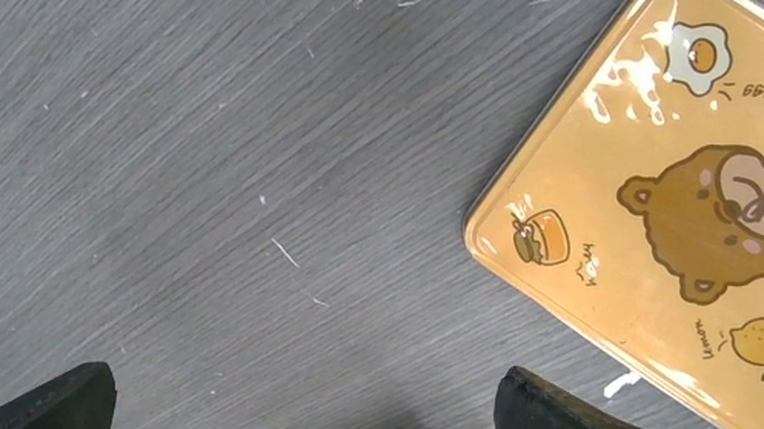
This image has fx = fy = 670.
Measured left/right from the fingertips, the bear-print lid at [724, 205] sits 141 millimetres right.
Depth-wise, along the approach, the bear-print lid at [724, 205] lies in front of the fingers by 82 millimetres.
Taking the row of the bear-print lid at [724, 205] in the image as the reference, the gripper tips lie below it.
